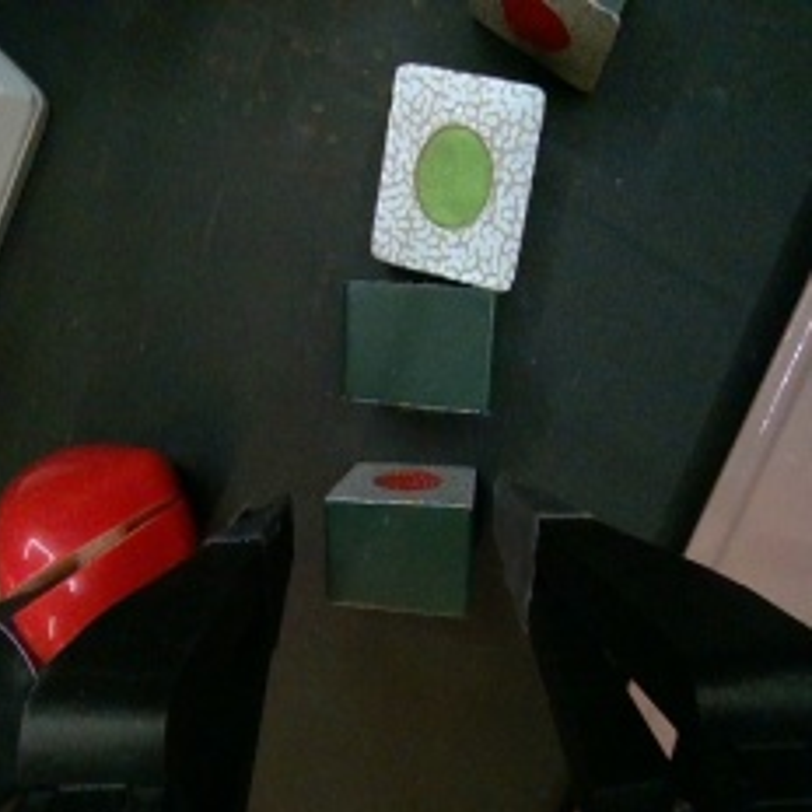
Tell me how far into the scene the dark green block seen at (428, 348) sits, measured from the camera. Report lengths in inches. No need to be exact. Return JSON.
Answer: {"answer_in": 5}
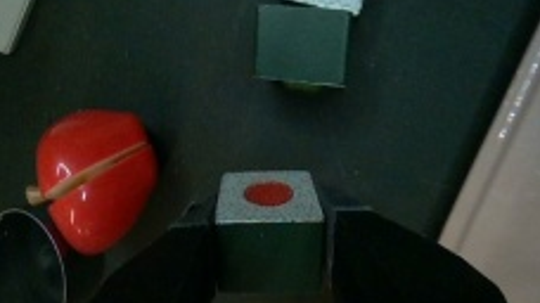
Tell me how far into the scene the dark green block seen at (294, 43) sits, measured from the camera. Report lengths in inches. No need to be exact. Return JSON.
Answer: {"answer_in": 6}
